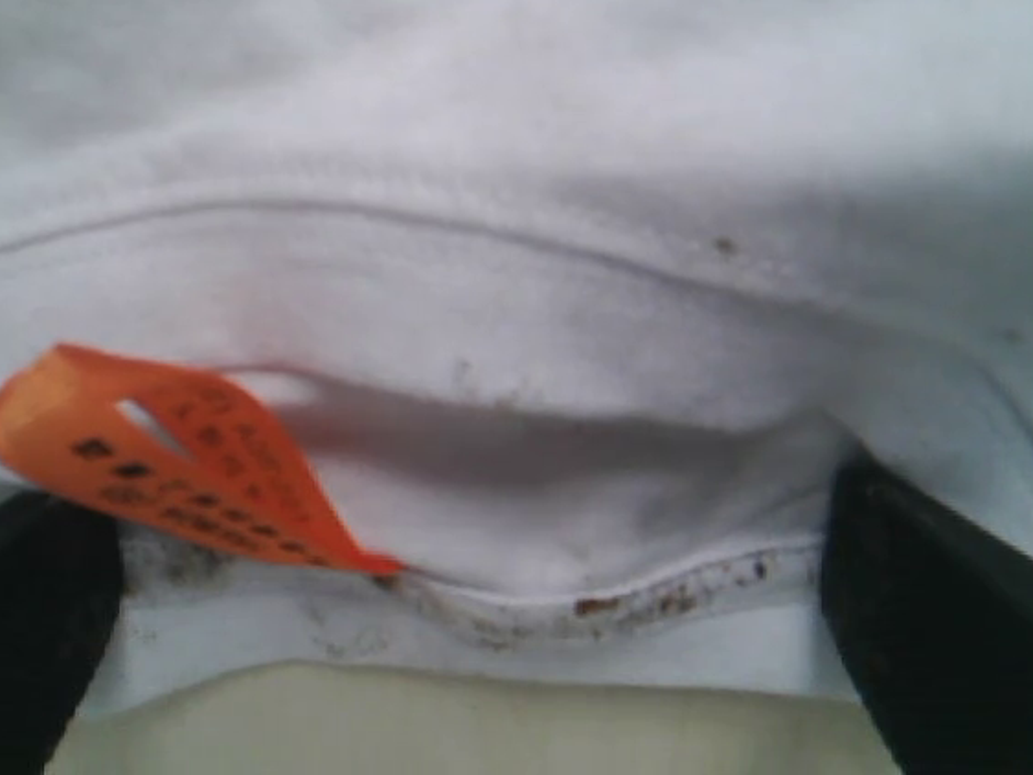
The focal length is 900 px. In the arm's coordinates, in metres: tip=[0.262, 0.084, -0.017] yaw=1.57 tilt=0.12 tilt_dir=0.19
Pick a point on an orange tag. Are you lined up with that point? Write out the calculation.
Orange tag: at (241, 494)
Spot straight below the gripper: (477, 534)
Error right in the image ~ -0.025 m
Error up in the image ~ 0.022 m
Image right, in the arm's axes = (cos(yaw), sin(yaw)) = (cos(1.57), sin(1.57)) = (0.001, 1.000)
Image up, in the arm's axes = (-sin(yaw), cos(yaw)) = (-1.000, 0.001)
Move = error right * image right + error up * image up = -0.025 * (0.001, 1.000) + 0.022 * (-1.000, 0.001) = (-0.022, -0.025) m
Target = tip + move = (0.262, 0.084) + (-0.022, -0.025) = (0.240, 0.059) m
Distance to move = sqrt((-0.022)**2 + (-0.025)**2) = 0.033 m
Lined up (within 0.02 m)? 0.033 >= 0.02, so no
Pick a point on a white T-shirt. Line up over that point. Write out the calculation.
White T-shirt: at (298, 87)
Spot straight below the gripper: (477, 534)
Error right in the image ~ -0.018 m
Error up in the image ~ 0.060 m
Image right, in the arm's axes = (cos(yaw), sin(yaw)) = (cos(1.57), sin(1.57)) = (0.001, 1.000)
Image up, in the arm's axes = (-sin(yaw), cos(yaw)) = (-1.000, 0.001)
Move = error right * image right + error up * image up = -0.018 * (0.001, 1.000) + 0.060 * (-1.000, 0.001) = (-0.060, -0.018) m
Target = tip + move = (0.262, 0.084) + (-0.060, -0.018) = (0.202, 0.066) m
Distance to move = sqrt((-0.060)**2 + (-0.018)**2) = 0.063 m
Lined up before moving (within 0.02 m)? 0.063 >= 0.02, so no
